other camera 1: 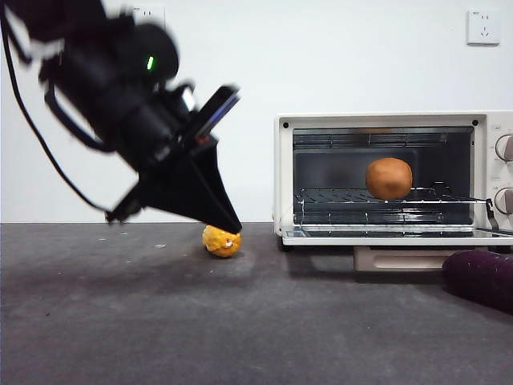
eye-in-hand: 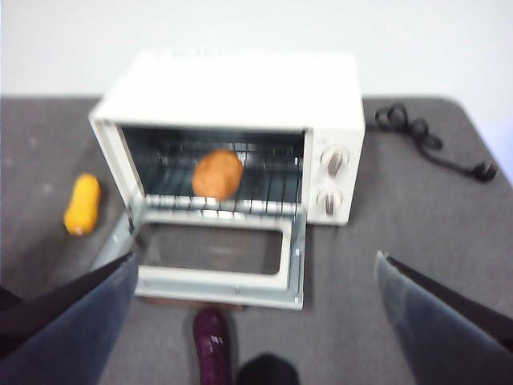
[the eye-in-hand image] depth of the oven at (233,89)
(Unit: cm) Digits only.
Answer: 52
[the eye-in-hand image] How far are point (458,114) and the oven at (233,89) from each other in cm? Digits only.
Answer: 58
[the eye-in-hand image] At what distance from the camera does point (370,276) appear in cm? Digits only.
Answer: 53
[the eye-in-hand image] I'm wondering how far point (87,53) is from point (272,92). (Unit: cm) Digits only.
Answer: 58
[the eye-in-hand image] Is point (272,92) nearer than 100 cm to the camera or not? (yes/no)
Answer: yes
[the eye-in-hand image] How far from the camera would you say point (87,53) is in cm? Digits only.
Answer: 86
